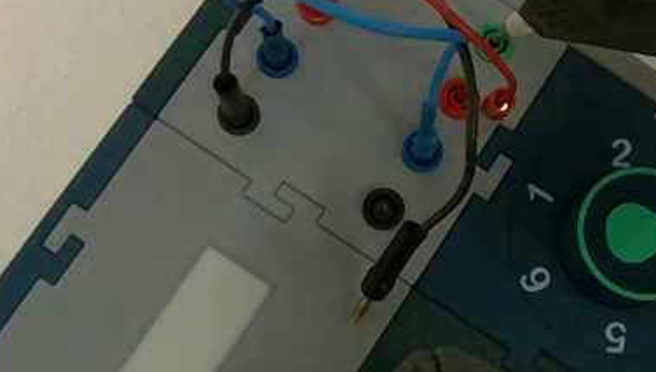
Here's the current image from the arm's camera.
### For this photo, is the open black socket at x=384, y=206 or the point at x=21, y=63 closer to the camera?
the open black socket at x=384, y=206

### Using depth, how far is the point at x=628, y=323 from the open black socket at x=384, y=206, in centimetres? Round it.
approximately 9 cm

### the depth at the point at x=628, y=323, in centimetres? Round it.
approximately 24 cm

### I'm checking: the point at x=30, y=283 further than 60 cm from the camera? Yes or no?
no

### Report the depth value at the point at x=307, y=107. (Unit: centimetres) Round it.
approximately 25 cm

